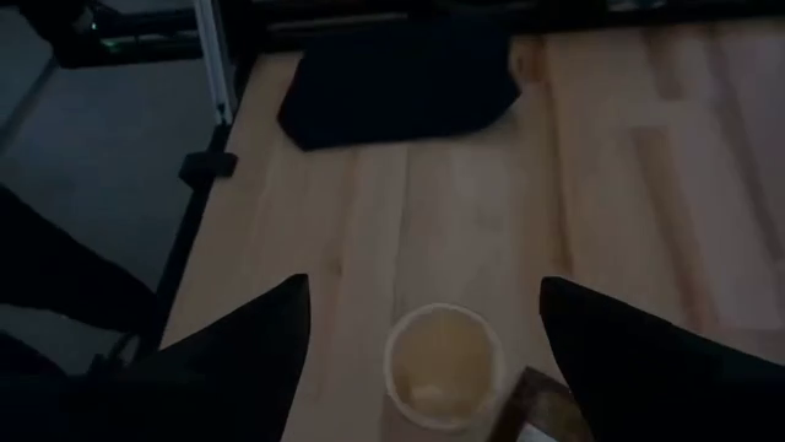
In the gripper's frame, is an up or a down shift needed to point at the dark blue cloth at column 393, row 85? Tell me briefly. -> You'd move up.
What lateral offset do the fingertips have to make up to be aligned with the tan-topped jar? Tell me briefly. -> Probably 0.5 inches right.
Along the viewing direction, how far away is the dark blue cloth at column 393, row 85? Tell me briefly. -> 15.6 inches, roughly.
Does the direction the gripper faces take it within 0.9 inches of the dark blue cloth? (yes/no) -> no
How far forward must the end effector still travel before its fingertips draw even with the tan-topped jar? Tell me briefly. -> That'd be 2.2 inches.
